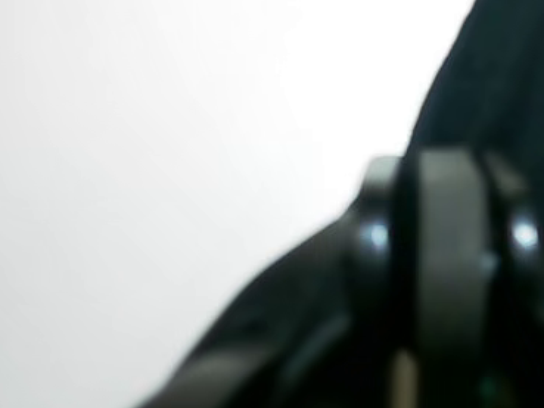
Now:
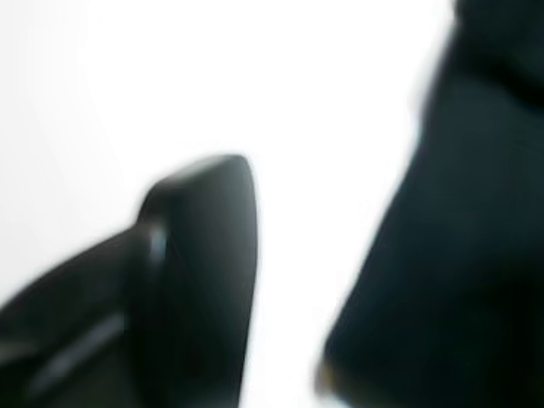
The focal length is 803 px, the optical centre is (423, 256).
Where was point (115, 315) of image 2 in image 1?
on the gripper
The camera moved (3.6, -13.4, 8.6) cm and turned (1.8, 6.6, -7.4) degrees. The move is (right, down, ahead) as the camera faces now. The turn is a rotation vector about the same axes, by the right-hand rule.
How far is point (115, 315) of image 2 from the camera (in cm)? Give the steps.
Same point in image 1: it moves with the camera, so can't triangulate
Estimated depth ~ 8.1 cm
